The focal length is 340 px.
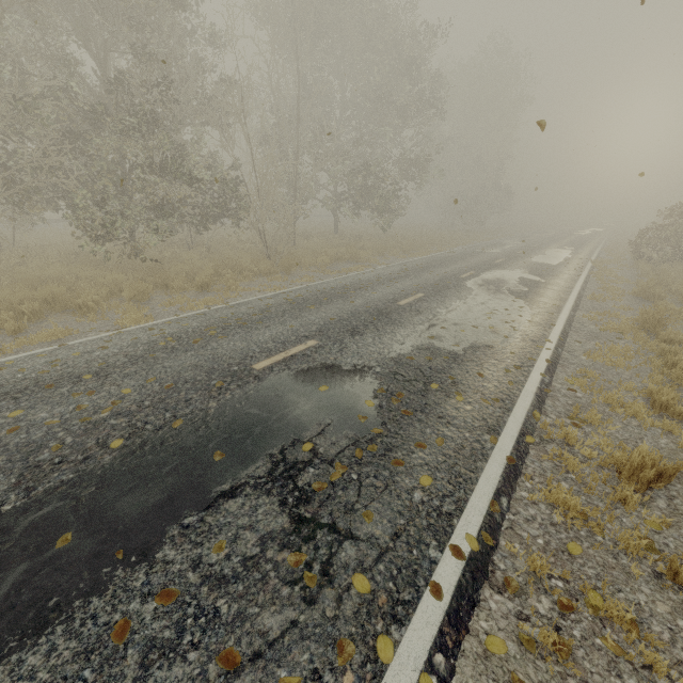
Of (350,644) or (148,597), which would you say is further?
(148,597)

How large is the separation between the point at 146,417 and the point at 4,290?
310 inches

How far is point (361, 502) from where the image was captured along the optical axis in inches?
126

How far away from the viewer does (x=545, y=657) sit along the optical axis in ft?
7.50

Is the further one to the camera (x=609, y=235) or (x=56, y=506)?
(x=609, y=235)

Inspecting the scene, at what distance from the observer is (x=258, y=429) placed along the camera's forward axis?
4.05m

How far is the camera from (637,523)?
11.0ft

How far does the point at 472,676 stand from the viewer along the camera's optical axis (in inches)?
85.7

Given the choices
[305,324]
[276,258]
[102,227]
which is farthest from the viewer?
[276,258]

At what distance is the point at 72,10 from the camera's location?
11.8 metres

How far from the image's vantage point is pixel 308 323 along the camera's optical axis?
296 inches

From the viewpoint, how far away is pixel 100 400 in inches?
176

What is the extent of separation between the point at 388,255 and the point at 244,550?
1825 centimetres

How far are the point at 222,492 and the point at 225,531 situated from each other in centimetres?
42

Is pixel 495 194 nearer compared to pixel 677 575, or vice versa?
pixel 677 575

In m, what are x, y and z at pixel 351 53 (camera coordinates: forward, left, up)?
(22.00, -0.65, 18.53)

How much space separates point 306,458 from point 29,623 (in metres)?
2.26

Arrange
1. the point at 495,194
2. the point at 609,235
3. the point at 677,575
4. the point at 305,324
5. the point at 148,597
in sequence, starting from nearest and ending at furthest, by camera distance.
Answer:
1. the point at 148,597
2. the point at 677,575
3. the point at 305,324
4. the point at 495,194
5. the point at 609,235

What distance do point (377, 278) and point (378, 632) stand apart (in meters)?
11.2

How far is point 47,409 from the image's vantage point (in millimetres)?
4273

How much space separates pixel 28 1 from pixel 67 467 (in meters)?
11.8

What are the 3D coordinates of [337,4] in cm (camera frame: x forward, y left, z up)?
(1772, 19, 1747)
